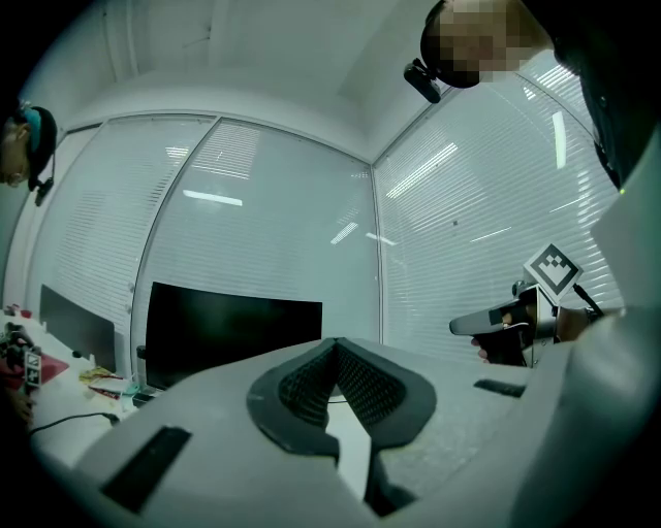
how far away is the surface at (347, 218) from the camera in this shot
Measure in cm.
The camera is 96.6 cm from the surface at (347, 218).

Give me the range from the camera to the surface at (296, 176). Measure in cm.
The depth is 88.1 cm.

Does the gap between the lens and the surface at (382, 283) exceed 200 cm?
nope

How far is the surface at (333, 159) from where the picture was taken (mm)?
It's 1056 mm away.

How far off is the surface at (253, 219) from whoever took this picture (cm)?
71.3 cm or so.

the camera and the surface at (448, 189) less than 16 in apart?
nope

